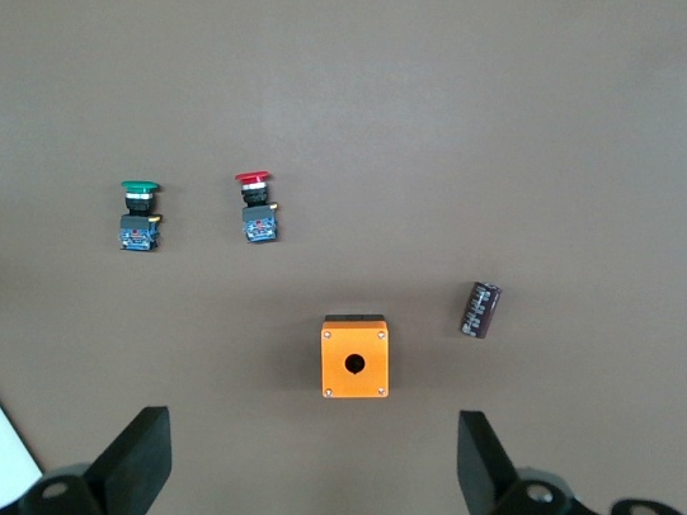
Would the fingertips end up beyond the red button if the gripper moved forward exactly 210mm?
No.

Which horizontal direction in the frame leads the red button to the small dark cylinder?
Right.

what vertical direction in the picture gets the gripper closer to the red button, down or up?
Up.

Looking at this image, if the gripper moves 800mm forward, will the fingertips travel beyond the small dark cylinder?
Yes.

